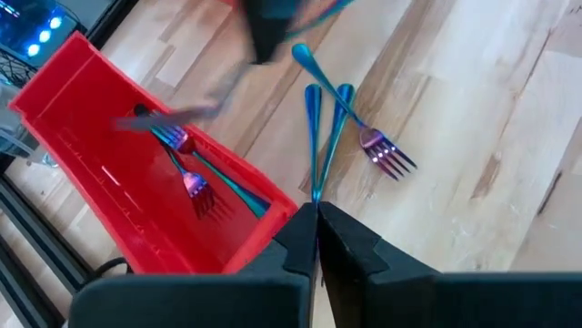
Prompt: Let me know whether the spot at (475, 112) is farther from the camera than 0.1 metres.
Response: yes

